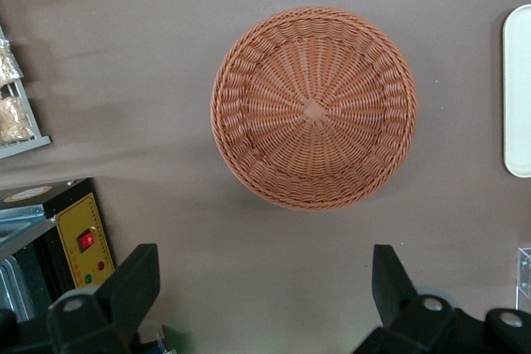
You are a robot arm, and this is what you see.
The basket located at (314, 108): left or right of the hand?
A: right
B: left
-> A
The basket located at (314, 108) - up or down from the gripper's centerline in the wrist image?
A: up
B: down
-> A
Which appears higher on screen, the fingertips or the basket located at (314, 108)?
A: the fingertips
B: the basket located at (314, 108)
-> B
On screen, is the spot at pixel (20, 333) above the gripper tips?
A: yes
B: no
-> B
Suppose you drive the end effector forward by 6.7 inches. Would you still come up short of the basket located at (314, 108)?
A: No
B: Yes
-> B
